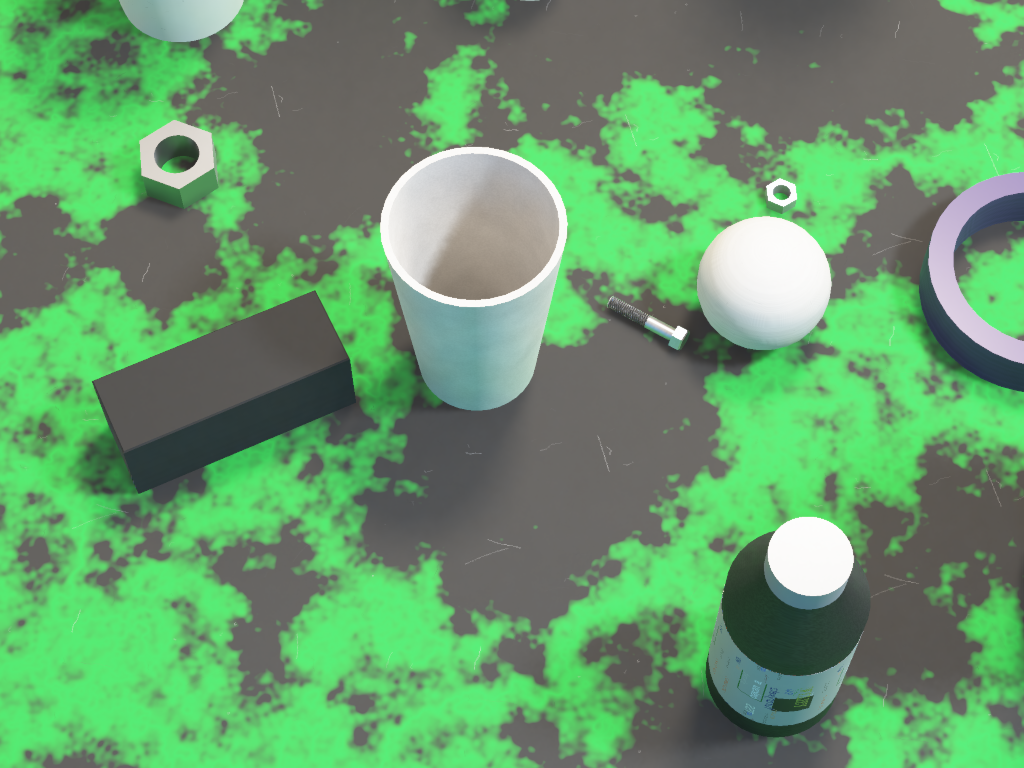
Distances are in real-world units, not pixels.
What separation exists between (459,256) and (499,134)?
0.333 ft

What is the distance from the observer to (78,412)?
3.003 feet

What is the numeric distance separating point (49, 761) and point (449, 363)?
224 mm

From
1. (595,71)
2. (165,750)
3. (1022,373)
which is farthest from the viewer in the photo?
(595,71)

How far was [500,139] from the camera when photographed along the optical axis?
979 mm

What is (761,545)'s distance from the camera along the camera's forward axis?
2.570ft

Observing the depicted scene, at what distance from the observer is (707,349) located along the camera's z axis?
3.050 feet

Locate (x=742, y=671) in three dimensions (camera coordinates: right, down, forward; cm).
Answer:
(8.6, 10.8, 80.3)

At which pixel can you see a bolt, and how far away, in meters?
(651, 323), 0.927 meters

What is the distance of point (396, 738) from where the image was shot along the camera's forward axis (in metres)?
0.850

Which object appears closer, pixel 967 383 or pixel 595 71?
pixel 967 383

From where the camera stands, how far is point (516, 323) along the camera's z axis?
0.839m

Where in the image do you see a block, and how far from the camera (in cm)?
[226,391], 87.4 cm

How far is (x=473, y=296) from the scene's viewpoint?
3.039 ft

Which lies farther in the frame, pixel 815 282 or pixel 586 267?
pixel 586 267

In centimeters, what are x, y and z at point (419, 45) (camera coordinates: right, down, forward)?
(-4.3, -15.8, 100.3)

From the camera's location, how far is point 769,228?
0.894 meters

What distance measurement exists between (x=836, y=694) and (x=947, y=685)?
49mm

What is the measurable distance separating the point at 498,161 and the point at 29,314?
23.2cm
